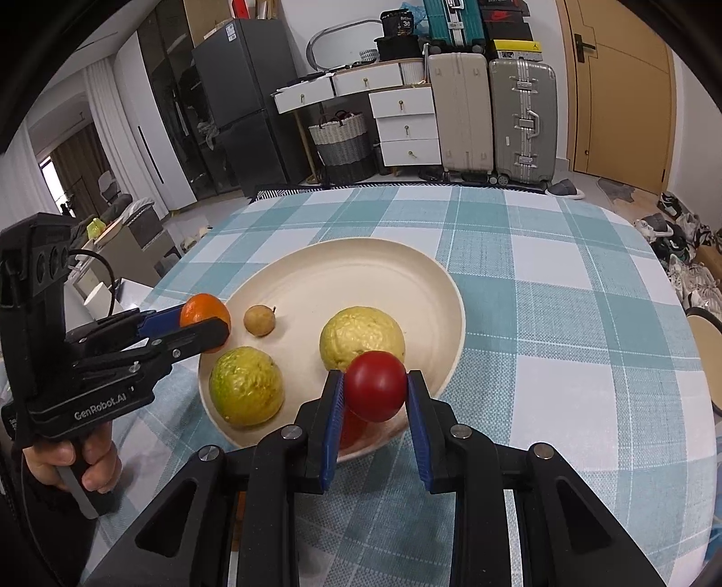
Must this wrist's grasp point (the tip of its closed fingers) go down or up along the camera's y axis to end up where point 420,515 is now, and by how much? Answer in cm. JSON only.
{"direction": "down", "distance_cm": 6.9}

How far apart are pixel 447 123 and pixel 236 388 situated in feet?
5.072

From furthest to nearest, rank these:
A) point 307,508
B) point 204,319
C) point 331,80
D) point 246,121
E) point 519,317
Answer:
point 246,121
point 331,80
point 519,317
point 204,319
point 307,508

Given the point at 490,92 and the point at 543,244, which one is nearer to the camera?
the point at 543,244

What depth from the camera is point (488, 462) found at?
0.063 meters

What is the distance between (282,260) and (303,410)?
0.622 feet

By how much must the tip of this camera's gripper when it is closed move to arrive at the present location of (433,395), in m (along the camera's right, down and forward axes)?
(0.029, 0.005, 0.004)

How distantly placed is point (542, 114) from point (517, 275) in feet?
4.473

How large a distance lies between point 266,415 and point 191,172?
9.550 ft

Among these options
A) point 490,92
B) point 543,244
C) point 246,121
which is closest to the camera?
point 543,244

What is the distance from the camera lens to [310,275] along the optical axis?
0.256m

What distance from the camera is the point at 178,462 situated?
5.94 inches

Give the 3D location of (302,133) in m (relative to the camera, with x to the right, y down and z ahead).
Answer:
(-0.493, -1.222, 1.561)

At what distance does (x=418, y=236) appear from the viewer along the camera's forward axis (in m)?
0.282

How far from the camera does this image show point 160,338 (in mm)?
123

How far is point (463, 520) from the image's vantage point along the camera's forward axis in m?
0.046

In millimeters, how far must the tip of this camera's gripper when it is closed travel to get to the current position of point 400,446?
45

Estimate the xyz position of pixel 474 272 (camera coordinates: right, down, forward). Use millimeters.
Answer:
(87, -35, 230)

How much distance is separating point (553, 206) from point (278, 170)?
1.903 metres

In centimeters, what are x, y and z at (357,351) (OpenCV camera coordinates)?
(-0.9, 2.0, 13.9)

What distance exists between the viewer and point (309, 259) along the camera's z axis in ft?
0.840

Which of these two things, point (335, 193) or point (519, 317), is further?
point (335, 193)

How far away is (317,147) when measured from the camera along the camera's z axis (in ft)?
4.987

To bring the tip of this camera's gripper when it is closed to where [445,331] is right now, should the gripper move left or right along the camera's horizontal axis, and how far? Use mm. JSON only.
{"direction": "right", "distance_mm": 45}

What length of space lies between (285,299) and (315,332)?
56 mm

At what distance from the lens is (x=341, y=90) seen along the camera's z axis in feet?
3.873
